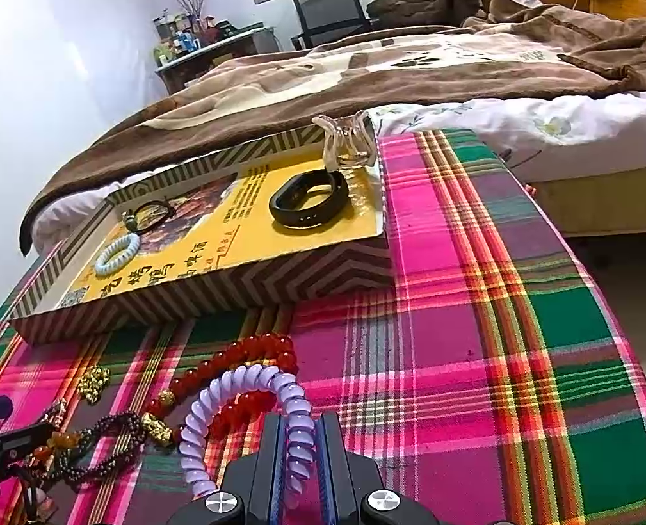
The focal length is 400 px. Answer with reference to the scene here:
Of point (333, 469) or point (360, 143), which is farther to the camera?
point (360, 143)

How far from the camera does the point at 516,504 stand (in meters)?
0.108

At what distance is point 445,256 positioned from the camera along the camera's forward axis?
0.745 ft

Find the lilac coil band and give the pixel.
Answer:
(235,401)

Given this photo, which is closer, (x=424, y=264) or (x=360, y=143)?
(x=424, y=264)

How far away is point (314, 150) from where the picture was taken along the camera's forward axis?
0.399 meters

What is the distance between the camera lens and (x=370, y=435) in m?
0.149

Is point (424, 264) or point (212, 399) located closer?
point (212, 399)

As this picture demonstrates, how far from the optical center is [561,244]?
0.208m

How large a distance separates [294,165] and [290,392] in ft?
1.025

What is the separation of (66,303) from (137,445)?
22.3 cm

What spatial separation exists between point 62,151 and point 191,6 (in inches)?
63.90

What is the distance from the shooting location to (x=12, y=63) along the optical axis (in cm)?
122.2

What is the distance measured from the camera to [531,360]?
0.155 metres

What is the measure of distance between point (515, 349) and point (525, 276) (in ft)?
0.169

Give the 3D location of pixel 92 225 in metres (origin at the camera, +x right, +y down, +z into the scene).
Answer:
(-0.265, -0.052, 0.403)

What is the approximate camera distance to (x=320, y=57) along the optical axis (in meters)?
1.424

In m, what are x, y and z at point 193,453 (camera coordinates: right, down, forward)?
(-0.045, 0.065, 0.119)
